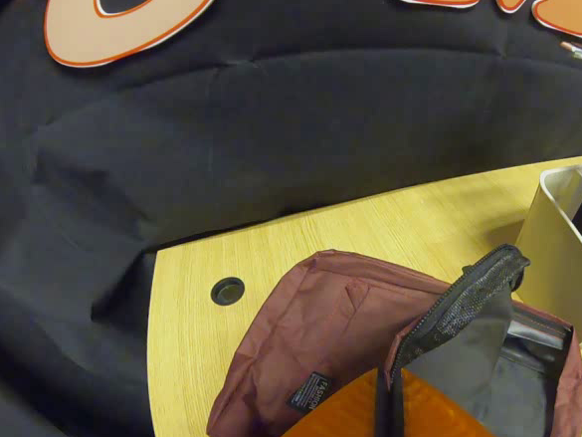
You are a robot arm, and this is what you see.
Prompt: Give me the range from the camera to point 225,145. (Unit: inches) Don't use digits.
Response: eighteen inches

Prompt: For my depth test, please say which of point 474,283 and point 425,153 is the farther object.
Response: point 425,153

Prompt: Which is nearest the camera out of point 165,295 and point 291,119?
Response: point 291,119

